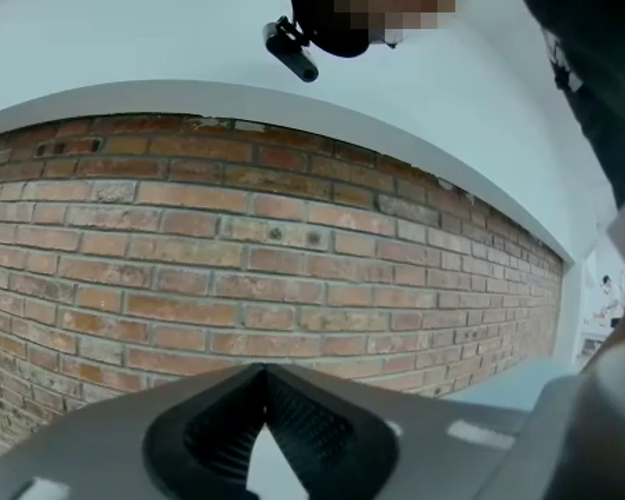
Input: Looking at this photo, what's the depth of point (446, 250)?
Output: 23.3 in
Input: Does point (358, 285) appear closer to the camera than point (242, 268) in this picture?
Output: no
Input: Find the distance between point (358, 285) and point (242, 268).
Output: 10.1 in
